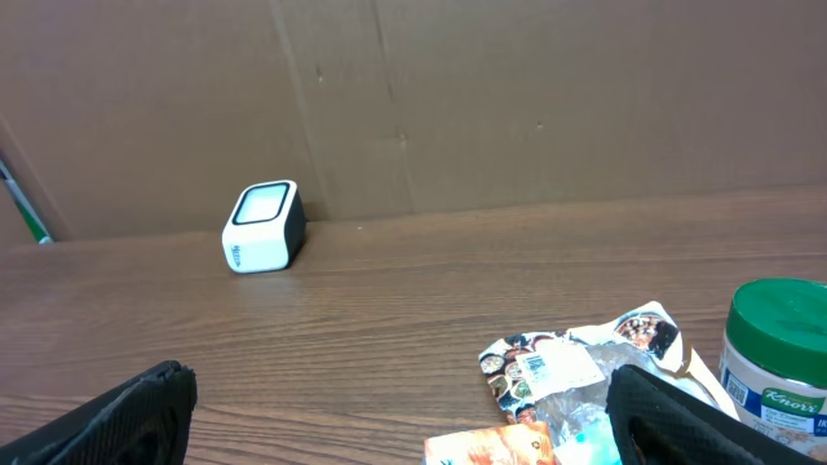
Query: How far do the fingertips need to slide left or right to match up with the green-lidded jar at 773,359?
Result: 7.6 inches to the right.
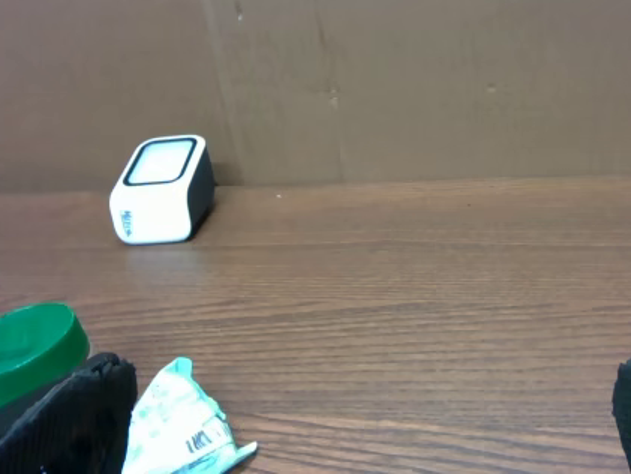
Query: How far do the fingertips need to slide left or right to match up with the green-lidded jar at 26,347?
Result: 8.0 inches to the left.
